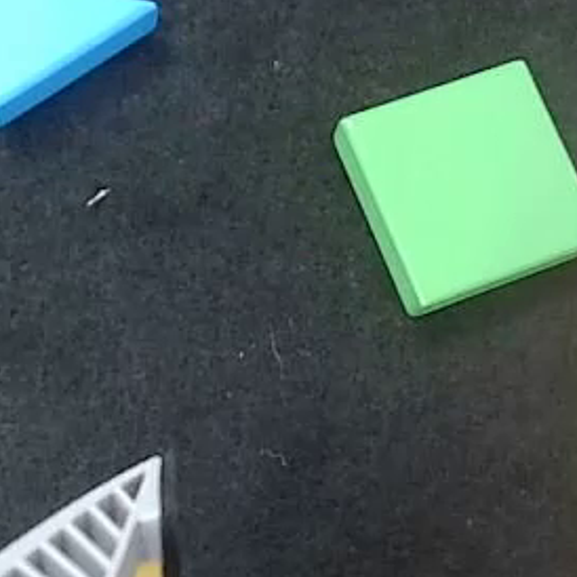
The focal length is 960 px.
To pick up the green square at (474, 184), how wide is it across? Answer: The green square at (474, 184): about 1.4 inches.
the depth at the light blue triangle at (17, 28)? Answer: Maybe 6.4 inches.
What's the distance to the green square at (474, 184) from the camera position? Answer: 6.3 inches, roughly.
